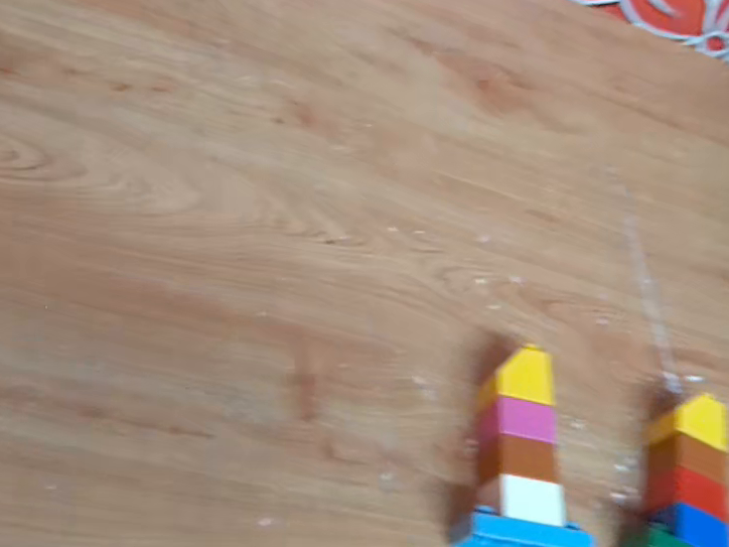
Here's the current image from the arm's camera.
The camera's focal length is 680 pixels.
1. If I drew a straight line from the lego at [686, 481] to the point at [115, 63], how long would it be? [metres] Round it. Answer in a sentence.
A straight line from the lego at [686, 481] to the point at [115, 63] would be 0.40 metres long.
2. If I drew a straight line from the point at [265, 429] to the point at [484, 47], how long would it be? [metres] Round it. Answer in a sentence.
A straight line from the point at [265, 429] to the point at [484, 47] would be 0.35 metres long.
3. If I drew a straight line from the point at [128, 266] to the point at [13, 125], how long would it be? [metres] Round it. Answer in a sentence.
A straight line from the point at [128, 266] to the point at [13, 125] would be 0.11 metres long.
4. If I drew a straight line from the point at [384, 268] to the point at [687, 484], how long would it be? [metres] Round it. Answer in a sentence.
A straight line from the point at [384, 268] to the point at [687, 484] would be 0.20 metres long.
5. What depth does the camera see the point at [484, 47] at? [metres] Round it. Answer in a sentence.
The distance from the camera to the point at [484, 47] is 0.54 metres.
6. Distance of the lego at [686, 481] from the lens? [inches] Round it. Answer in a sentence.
Looking through the camera, the lego at [686, 481] is about 15 inches away.
